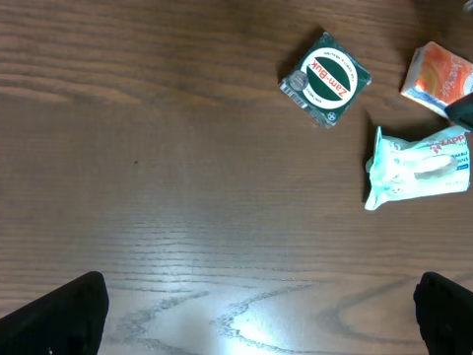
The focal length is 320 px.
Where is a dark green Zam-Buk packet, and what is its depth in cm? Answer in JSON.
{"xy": [327, 79], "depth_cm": 29.7}
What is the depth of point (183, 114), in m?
0.303
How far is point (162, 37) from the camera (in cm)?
29.5
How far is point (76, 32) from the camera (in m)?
0.284
